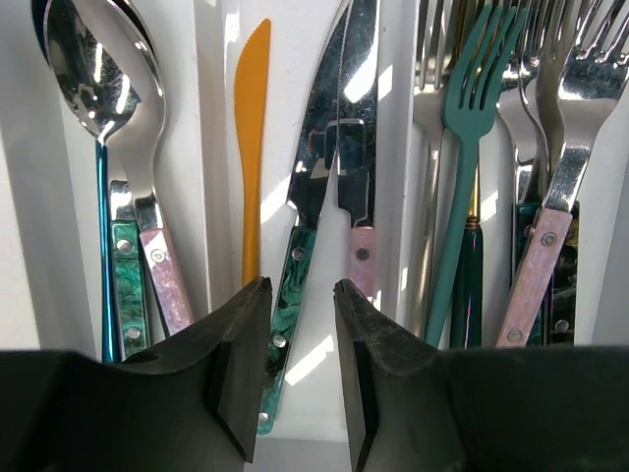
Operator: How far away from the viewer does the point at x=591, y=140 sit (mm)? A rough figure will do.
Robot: 151 mm
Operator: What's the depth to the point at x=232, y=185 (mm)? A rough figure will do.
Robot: 180 mm
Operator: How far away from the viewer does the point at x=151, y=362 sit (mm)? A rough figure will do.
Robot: 72 mm
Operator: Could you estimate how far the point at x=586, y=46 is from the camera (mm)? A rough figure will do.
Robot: 146 mm
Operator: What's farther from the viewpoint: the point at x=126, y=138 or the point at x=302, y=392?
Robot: the point at x=302, y=392
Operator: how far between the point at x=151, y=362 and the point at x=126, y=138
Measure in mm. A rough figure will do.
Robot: 123 mm
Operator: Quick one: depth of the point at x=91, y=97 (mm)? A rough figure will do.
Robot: 152 mm
